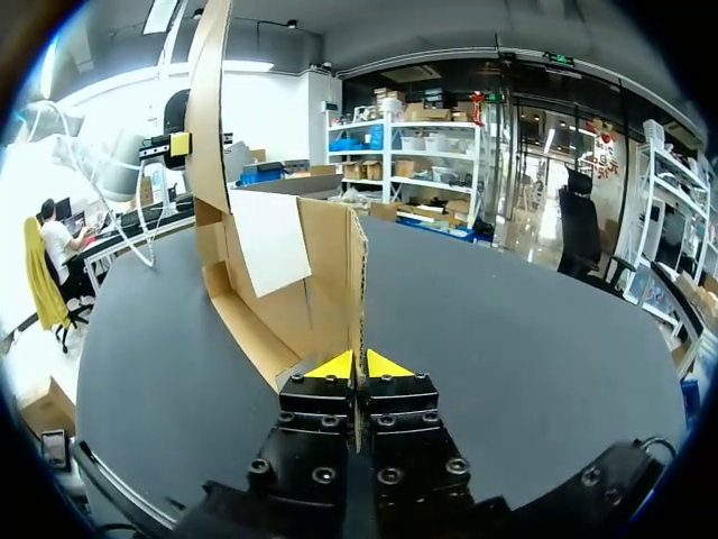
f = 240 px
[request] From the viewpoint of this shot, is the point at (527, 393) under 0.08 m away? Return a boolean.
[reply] false
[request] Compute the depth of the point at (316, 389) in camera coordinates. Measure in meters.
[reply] Estimated at 0.076 m.
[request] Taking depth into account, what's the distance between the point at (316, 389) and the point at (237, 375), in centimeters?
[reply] Somewhere around 13.6 cm.
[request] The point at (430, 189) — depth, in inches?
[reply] It's roughly 109.6 in from the lens.
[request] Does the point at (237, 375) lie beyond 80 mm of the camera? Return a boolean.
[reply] true
